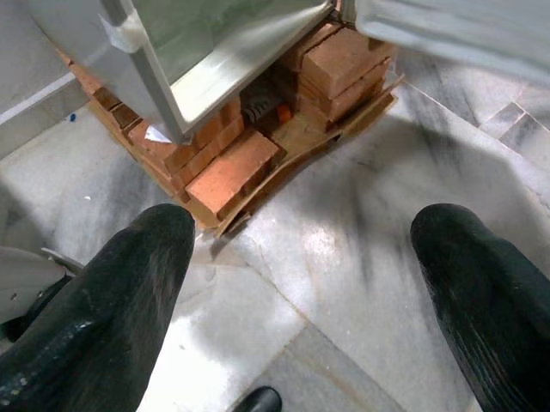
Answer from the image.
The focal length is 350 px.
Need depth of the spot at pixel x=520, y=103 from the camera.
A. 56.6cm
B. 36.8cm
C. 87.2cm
C. 87.2cm
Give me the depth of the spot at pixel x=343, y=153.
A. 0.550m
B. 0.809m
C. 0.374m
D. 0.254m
B. 0.809m
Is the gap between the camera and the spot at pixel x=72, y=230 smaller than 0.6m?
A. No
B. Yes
A. No
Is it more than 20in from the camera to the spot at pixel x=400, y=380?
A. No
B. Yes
B. Yes
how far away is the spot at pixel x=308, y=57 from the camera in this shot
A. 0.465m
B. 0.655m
B. 0.655m
